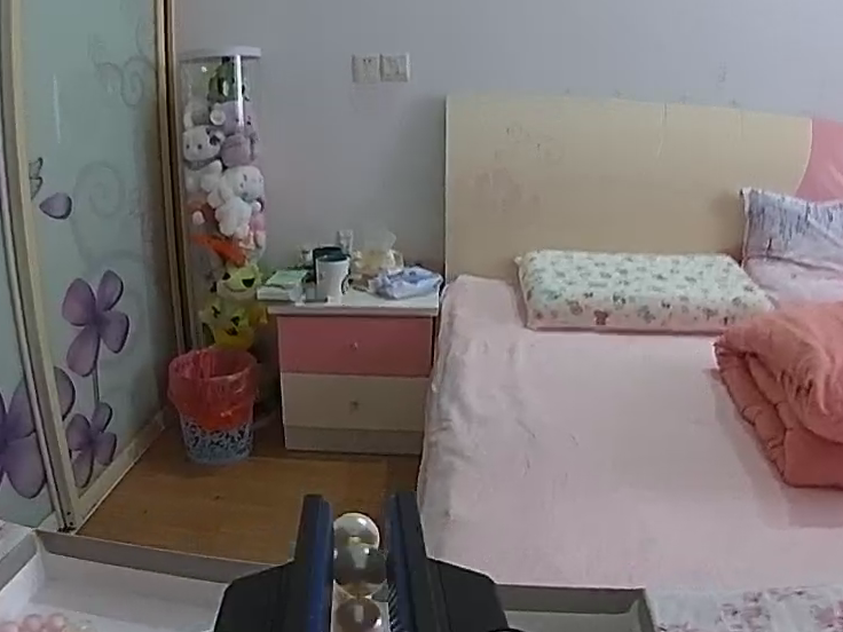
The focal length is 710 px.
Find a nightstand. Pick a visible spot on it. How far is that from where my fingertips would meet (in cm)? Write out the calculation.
Where the fingertips would meet: pixel (365, 531), depth ≈ 12.9 cm
Nightstand: pixel (351, 361), depth ≈ 196.2 cm
Ahead = object depth - fingertip depth = 196.2 - 12.9 = 183.3 cm
Right of the fingertips ≈ -2.5 cm
Down from the fingertips ≈ 3.1 cm
Total distance = √(ahead² + right² + down²) = √(183.3² + (-2.5)² + 3.1²) = 183.3 cm
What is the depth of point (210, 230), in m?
2.076
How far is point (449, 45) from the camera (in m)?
2.007
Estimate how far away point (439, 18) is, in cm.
198.7
